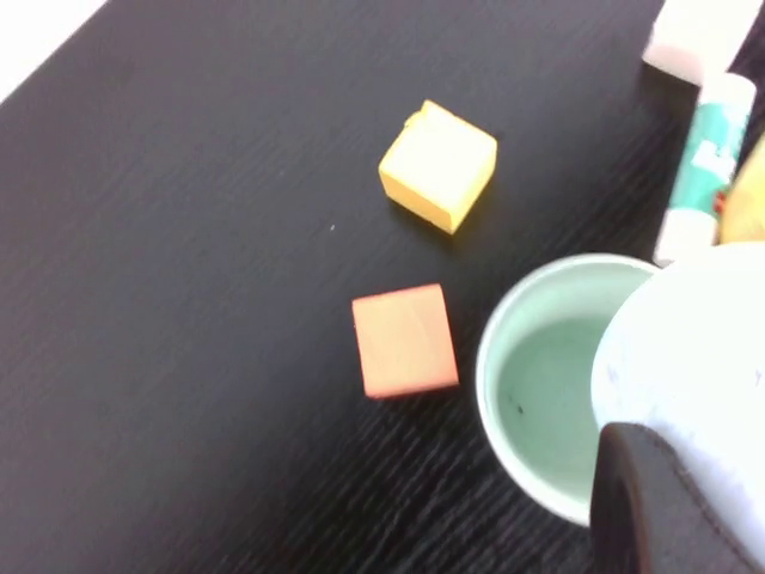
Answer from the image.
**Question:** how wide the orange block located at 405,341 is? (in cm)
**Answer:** 3.8 cm

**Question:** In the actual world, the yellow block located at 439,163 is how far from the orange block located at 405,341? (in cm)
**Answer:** 7.9 cm

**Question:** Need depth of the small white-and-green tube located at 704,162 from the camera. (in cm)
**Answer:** 30.3 cm

